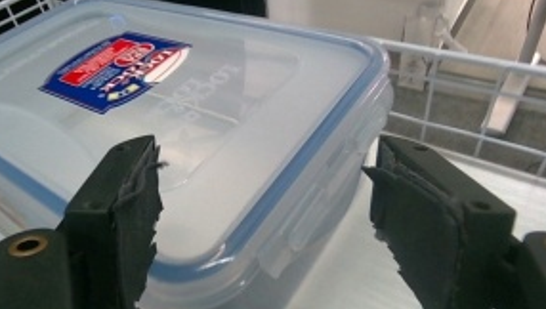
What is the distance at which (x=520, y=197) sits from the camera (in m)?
0.436

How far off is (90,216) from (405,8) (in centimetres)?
173.0

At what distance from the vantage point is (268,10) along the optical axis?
193.8 centimetres

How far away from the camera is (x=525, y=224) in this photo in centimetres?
41.5

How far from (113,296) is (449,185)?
0.226 feet

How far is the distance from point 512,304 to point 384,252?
318 mm

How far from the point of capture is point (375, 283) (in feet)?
1.189

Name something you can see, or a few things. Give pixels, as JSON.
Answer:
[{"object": "box", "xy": [189, 105]}]

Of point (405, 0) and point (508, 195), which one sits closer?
point (508, 195)

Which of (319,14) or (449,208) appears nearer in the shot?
(449,208)

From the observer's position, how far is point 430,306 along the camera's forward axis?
0.090 metres

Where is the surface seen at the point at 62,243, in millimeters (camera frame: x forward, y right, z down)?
(67, -36, 15)

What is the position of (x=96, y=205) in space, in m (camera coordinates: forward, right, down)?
(0.074, -0.033, 0.009)

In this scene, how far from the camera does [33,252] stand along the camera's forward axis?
64 mm

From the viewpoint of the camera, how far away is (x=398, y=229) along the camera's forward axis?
103 mm

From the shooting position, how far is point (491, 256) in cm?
8.0

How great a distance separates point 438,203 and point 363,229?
0.328 meters
